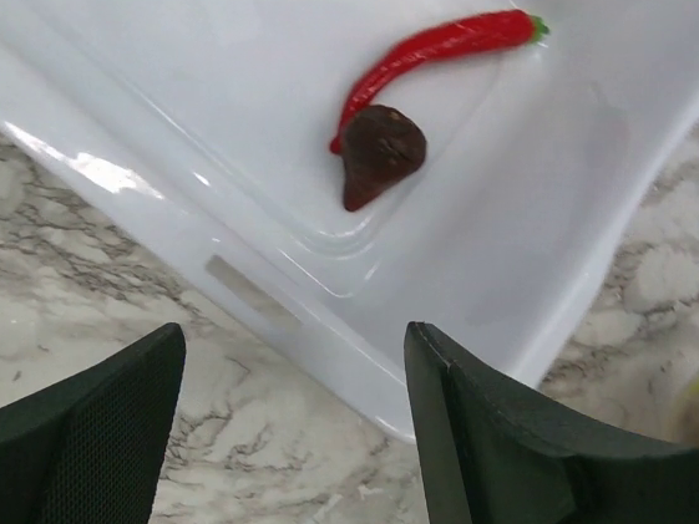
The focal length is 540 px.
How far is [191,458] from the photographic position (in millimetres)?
311

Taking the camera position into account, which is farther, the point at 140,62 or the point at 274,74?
the point at 274,74

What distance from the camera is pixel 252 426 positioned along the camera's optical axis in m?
0.32

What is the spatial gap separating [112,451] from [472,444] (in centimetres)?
6.2

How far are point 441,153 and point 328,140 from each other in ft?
0.26

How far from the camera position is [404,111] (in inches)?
13.91

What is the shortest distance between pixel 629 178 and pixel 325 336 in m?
0.15

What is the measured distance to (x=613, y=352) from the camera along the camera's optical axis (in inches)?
15.87

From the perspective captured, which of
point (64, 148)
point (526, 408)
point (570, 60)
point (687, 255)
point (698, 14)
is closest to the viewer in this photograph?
point (526, 408)

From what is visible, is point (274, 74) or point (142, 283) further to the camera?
point (274, 74)

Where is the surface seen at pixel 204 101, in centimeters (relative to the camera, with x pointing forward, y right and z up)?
(31.6, -8.6, 9.5)

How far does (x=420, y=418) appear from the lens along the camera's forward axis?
0.426 ft

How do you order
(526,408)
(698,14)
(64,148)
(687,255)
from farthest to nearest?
(687,255) > (698,14) > (64,148) > (526,408)

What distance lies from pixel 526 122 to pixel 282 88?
169 mm

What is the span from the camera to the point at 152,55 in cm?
30.8

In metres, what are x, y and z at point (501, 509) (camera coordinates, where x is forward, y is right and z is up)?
(0.076, 0.021, -0.035)

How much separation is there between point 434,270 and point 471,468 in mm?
235

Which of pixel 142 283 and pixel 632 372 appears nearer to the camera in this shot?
pixel 142 283

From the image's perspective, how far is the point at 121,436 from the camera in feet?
0.32

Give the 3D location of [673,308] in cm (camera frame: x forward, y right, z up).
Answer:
(42.1, 24.6, -3.5)

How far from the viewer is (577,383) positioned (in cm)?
39.3

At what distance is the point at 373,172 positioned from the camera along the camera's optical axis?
0.31 metres
